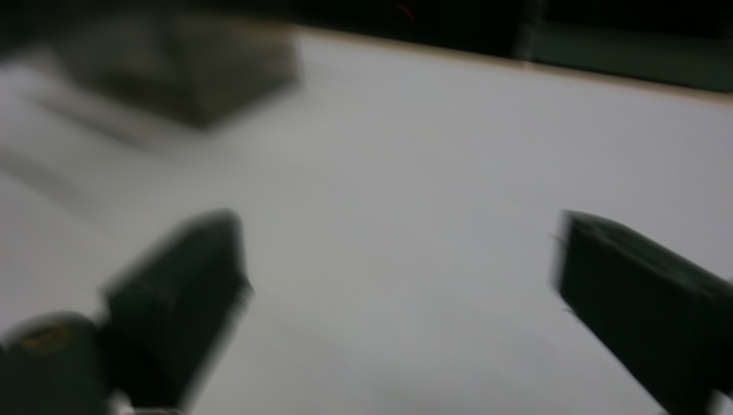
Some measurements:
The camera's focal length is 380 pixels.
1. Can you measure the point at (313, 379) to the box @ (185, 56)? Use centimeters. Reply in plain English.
Measured point to point, the point at (313, 379) and the box @ (185, 56) are 26.1 cm apart.
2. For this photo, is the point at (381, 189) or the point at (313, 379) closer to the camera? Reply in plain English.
From the camera's viewpoint, the closer of the point at (381, 189) and the point at (313, 379) is the point at (313, 379).
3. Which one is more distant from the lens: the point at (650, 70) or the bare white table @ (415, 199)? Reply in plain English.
In this photo, of the point at (650, 70) and the bare white table @ (415, 199), the more distant one is the point at (650, 70).
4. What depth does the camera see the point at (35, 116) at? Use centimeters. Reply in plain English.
From the viewpoint of this photo, the point at (35, 116) is 36.4 cm away.
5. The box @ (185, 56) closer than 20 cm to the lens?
No.
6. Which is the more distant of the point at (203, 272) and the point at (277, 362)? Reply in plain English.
Seen from the camera, of the point at (203, 272) and the point at (277, 362) the further one is the point at (277, 362).
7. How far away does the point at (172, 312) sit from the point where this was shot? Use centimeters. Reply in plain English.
The point at (172, 312) has a depth from the camera of 6.1 cm.
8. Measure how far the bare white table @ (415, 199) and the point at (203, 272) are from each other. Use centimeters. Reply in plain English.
The real-world distance between the bare white table @ (415, 199) and the point at (203, 272) is approximately 18.9 cm.
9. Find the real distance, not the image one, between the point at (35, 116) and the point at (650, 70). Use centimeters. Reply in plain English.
Taking depth into account, the point at (35, 116) and the point at (650, 70) are 152.4 cm apart.
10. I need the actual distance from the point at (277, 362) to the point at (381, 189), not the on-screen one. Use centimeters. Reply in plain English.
The estimated distance from the point at (381, 189) to the point at (277, 362) is 13.3 cm.
